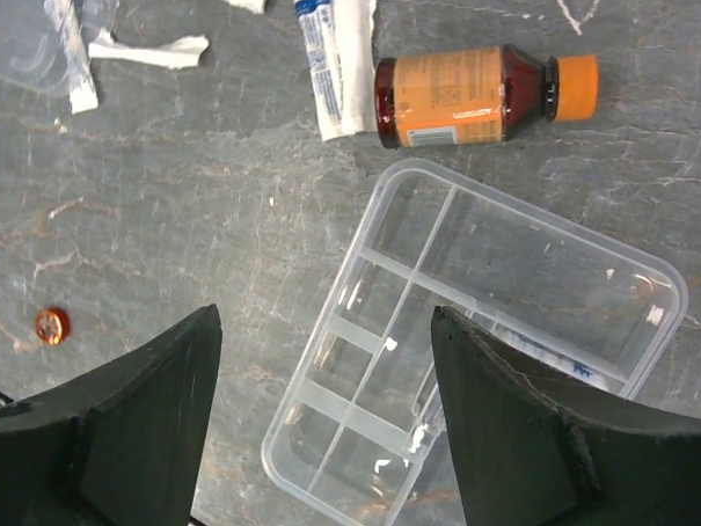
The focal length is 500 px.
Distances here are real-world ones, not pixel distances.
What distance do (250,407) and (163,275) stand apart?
0.104 meters

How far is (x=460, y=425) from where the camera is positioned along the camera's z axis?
11.7 cm

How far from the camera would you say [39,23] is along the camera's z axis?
0.328m

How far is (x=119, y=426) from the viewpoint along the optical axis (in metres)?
0.076

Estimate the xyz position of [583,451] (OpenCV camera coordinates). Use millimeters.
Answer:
(28, 23, 62)

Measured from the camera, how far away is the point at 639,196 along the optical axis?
25.5 cm

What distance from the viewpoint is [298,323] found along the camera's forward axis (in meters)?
0.308

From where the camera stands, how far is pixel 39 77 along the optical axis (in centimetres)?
33.3

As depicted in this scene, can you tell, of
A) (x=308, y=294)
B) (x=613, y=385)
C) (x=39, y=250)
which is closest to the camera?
(x=613, y=385)

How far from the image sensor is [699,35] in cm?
24.1

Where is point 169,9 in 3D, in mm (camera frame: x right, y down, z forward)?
(-113, -158, 304)

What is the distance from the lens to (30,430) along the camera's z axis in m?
0.055

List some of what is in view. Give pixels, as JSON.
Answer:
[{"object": "amber glass bottle", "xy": [474, 96]}, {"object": "shallow clear divided tray", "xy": [491, 328]}]

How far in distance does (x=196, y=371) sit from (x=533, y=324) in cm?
20.6

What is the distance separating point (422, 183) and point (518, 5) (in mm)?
102

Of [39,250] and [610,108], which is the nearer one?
[610,108]

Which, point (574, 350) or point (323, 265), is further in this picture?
point (323, 265)

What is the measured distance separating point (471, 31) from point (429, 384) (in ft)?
0.637
